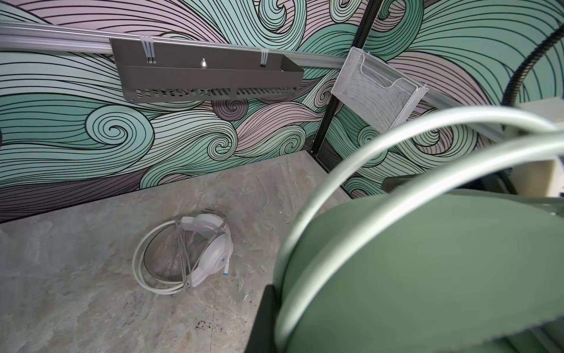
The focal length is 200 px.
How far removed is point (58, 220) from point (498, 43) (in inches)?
45.66

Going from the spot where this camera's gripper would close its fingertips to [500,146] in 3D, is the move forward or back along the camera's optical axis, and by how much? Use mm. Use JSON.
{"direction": "back", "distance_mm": 47}

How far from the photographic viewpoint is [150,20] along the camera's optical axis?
16.32 inches

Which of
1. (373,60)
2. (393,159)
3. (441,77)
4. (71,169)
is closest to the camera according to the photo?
(71,169)

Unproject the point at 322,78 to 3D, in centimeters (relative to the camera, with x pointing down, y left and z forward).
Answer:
(-37.0, -17.3, 76.1)

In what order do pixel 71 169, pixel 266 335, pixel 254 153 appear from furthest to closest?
pixel 254 153, pixel 71 169, pixel 266 335

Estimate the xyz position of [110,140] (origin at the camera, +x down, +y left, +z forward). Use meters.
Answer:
(-0.102, 0.444, 0.523)

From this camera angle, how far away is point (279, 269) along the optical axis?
0.081 metres

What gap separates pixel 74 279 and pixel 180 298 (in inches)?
9.23

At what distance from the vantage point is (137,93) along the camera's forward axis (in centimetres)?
35.2

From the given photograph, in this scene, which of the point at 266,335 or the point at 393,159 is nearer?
the point at 266,335

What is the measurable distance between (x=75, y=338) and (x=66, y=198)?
13.82 inches

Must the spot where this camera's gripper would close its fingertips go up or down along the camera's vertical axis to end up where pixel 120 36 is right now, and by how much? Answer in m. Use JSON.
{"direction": "up", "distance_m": 0.312}

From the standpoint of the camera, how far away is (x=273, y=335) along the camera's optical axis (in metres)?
0.064

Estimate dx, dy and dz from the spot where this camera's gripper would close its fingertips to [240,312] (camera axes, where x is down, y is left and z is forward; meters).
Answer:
(0.239, 0.087, 0.374)

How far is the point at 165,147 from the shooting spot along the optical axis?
0.618 metres

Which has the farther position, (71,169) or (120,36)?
(71,169)

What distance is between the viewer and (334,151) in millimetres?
938

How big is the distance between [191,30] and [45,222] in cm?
58.3

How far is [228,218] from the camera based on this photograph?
0.631m

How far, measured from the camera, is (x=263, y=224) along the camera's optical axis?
64.4 centimetres

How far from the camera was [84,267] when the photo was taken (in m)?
0.459

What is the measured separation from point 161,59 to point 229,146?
1.135 ft

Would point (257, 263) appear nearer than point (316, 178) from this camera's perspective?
Yes

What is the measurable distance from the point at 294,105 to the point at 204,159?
39.7 centimetres

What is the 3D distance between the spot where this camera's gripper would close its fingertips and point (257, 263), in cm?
49.2

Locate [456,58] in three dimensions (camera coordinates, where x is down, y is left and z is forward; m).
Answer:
(-0.306, -0.478, 0.528)
